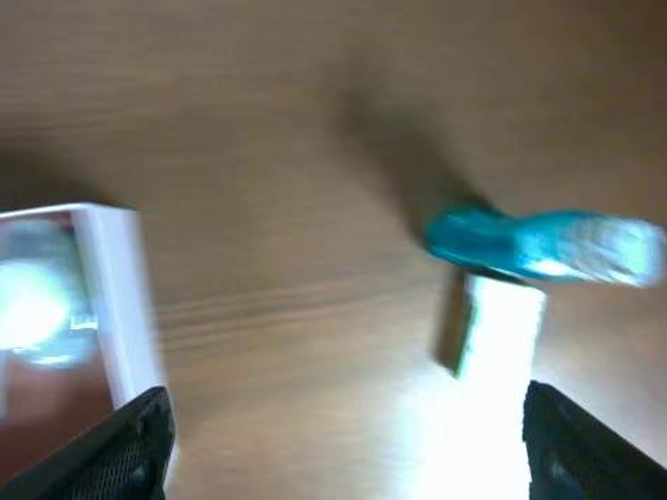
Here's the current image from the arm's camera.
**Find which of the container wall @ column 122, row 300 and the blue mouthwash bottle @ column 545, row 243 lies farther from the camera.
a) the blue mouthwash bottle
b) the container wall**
b)

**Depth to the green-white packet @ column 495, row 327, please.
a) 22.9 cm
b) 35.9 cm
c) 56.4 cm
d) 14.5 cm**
b)

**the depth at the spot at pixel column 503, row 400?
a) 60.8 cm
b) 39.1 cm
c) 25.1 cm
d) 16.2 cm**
b)

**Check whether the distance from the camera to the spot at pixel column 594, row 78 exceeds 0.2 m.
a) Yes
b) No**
a)

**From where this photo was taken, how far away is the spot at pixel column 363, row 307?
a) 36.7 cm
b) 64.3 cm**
a)

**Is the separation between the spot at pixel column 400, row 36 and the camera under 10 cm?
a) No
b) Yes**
a)

